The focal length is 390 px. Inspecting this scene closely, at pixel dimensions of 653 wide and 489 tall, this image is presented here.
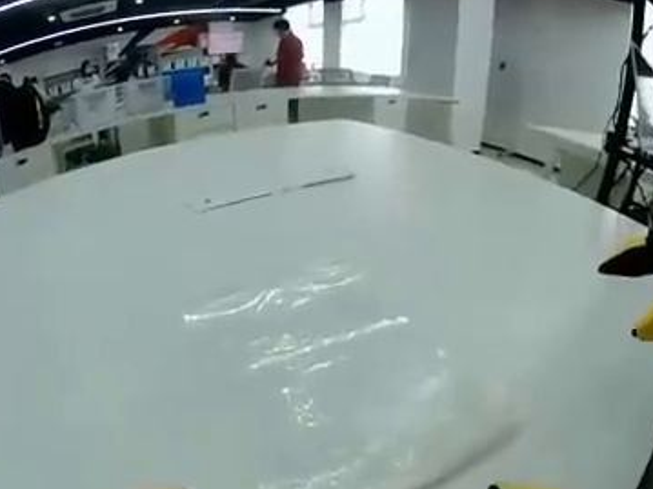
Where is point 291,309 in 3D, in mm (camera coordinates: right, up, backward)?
(-31, -58, -342)

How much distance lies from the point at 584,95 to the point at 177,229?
5109mm

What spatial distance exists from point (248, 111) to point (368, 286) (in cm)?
239.7

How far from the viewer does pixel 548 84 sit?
13.535 feet

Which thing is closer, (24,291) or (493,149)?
(24,291)

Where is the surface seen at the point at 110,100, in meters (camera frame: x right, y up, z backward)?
(-1.312, 0.946, -1.997)

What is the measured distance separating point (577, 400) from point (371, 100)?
10.978ft

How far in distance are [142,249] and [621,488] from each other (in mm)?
542

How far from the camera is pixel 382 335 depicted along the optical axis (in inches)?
12.24

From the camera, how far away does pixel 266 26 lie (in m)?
6.639

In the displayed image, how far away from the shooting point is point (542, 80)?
417.3 centimetres

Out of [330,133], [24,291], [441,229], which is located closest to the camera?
[24,291]

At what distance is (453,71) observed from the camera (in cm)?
392.7

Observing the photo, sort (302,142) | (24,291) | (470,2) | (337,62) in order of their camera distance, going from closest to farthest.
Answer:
(24,291) < (302,142) < (470,2) < (337,62)

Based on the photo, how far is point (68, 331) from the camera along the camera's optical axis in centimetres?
30.5

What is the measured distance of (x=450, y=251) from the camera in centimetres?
45.4

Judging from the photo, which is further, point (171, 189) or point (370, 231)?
point (171, 189)

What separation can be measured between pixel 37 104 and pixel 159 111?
0.828 m

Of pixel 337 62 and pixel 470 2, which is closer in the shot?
pixel 470 2

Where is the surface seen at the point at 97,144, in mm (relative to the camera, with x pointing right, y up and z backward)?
(-2586, 1260, -3761)

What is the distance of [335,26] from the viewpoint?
610.6 cm

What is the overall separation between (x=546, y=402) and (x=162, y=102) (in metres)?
2.734

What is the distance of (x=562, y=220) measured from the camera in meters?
0.591
